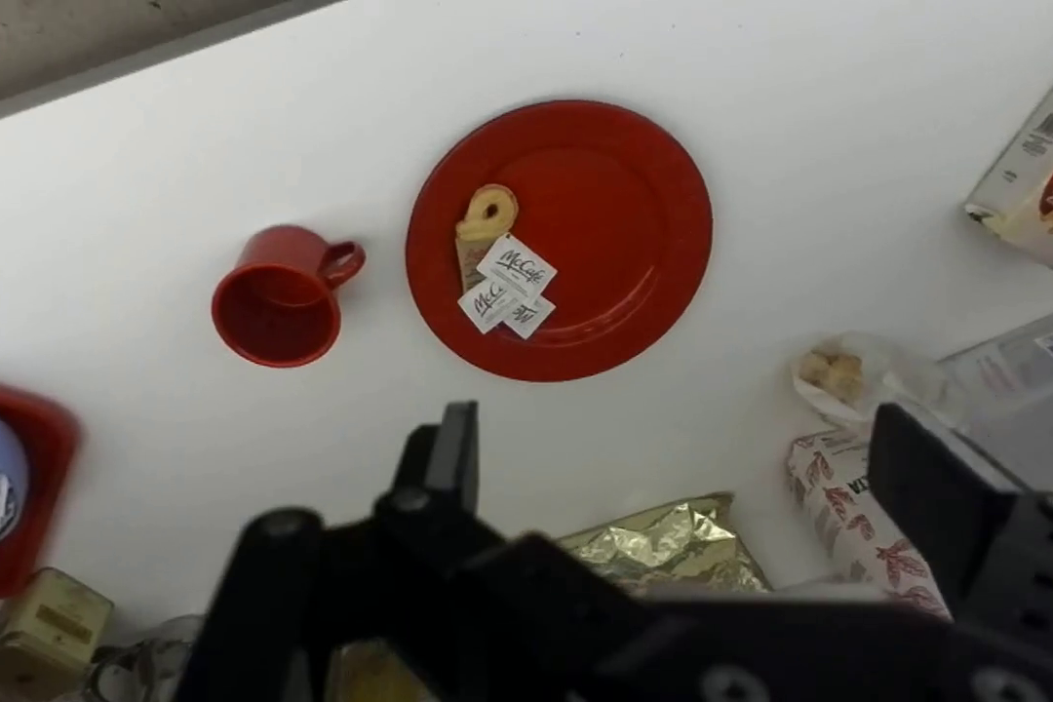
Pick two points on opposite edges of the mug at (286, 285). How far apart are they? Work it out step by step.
True size: about 11.0 cm
Edge pixels: (258, 363), (307, 229)
Apparent size = sqrt((307 - 258)^2 + (363 - 229)^2) = 143 px
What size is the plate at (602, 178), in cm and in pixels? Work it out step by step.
True size: about 25.0 cm
Edge pixels: (407, 241), (711, 241)
Apparent size = 711 - 407 = 304 px
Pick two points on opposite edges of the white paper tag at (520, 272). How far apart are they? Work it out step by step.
True size: about 5.6 cm
Edge pixels: (490, 249), (543, 289)
Apparent size = sqrt((543 - 490)^2 + (289 - 249)^2) = 66 px
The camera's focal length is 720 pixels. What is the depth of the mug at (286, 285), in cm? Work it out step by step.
Depth = focal length * true size / apparent size = 720 * 11.0 / 143 = 55.4 cm
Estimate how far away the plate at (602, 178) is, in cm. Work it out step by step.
Depth = focal length * true size / apparent size = 720 * 25.0 / 304 = 59.2 cm
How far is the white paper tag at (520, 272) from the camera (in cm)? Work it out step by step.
Depth = focal length * true size / apparent size = 720 * 5.6 / 66 = 61.1 cm
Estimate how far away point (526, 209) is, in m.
0.577
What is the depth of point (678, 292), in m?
0.618
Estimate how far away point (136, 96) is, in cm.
50.3
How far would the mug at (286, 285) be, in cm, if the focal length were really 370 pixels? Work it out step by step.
Depth = focal length * true size / apparent size = 370 * 11.0 / 143 = 28.5 cm
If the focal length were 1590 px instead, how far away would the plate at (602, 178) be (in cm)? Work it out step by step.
Depth = focal length * true size / apparent size = 1590 * 25.0 / 304 = 130.8 cm
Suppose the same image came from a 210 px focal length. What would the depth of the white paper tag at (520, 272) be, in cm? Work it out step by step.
Depth = focal length * true size / apparent size = 210 * 5.6 / 66 = 17.8 cm
